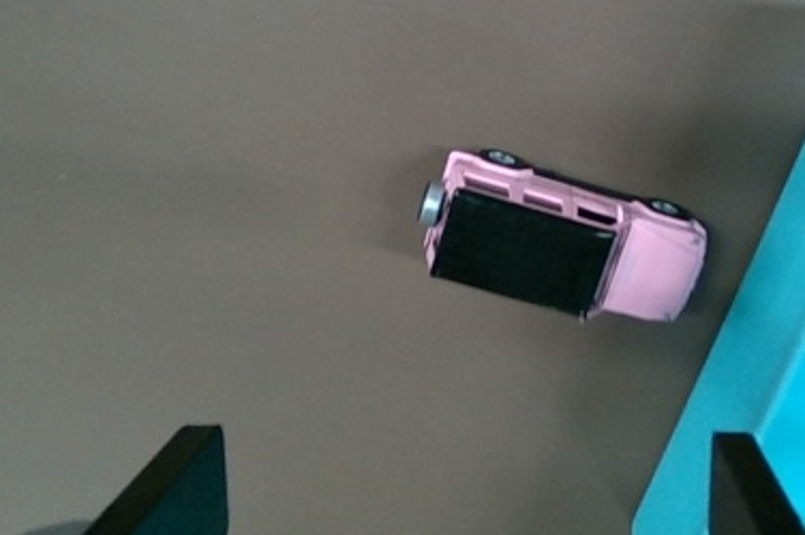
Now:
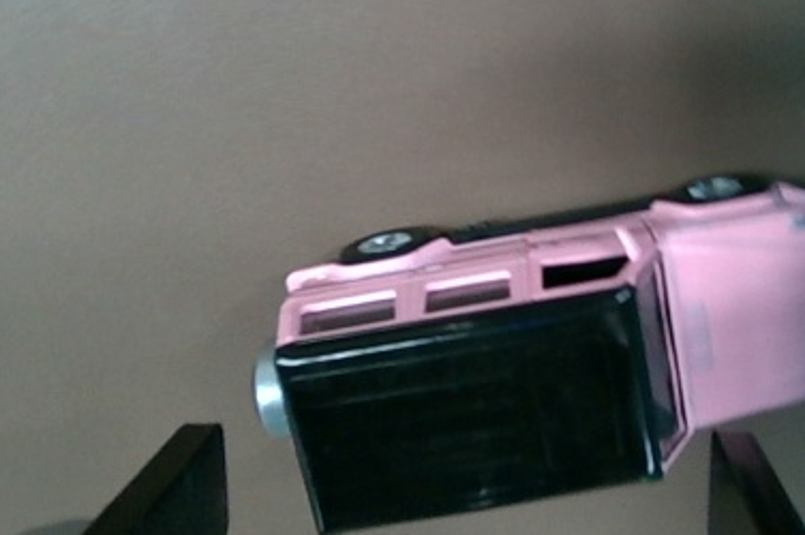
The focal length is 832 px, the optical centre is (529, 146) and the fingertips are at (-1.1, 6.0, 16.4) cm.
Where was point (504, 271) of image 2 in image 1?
[560, 199]
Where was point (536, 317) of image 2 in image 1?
[570, 226]
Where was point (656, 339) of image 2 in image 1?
[611, 260]
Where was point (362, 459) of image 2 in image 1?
[466, 251]
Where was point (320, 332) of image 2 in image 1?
[474, 188]
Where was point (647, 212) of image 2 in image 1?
[629, 203]
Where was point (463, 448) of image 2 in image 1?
[511, 265]
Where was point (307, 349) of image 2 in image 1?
[469, 197]
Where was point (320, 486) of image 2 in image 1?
[444, 258]
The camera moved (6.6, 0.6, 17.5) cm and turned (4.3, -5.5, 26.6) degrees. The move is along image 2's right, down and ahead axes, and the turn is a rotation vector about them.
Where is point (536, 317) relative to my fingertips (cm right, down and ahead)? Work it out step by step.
Same point in image 1: (570, 226)
Lens distortion: small
Corrected for the turn = (570, 226) rotated by (-4.3, 5.5, -26.6) degrees = (695, 243)
Disparity in x = 695 - 536 = 159 px
Pixels from centre = 695 - 529 = 166 px
Depth = (focal length × move right - pixels from centre × move ahead) / disparity = (832 × 6.6 - 166 × 17.5) / 159 = (5491.2 - 2905) / 159 = 2586.2 / 159 = 16.3 cm
Right of the camera = (x - centre x) × depth / focal length = (536 - 529) × 16.3 / 832 = 0.1 cm
Down from the camera = (y - centre y) × depth / focal length = (317 - 146) × 16.3 / 832 = 3.4 cm
From the fingertips = (right, down, depth) - fingertips = (0.1, 3.4, 16.3) - (-1.1, 6.0, 16.4) = (1.2, -2.6, -0.1) cm
Between the fingers? no
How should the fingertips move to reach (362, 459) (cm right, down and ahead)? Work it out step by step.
Same point in image 1: (466, 251)
Lens distortion: small
Corrected for the turn = (466, 251) rotated by (-4.3, 5.5, -26.6) degrees = (612, 312)
Disparity in x = 612 - 362 = 250 px
Pixels from centre = 612 - 529 = 83 px
Depth = (focal length × move right - pixels from centre × move ahead) / disparity = (832 × 6.6 - 83 × 17.5) / 250 = (5491.2 - 1452.5) / 250 = 4038.7 / 250 = 16.2 cm
Right of the camera = (x - centre x) × depth / focal length = (362 - 529) × 16.2 / 832 = -3.3 cm
Down from the camera = (y - centre y) × depth / focal length = (459 - 146) × 16.2 / 832 = 6.1 cm
From the fingertips = (right, down, depth) - fingertips = (-3.3, 6.1, 16.2) - (-1.1, 6.0, 16.4) = (-2.2, 0.1, -0.2) cm
Between the fingers? maybe
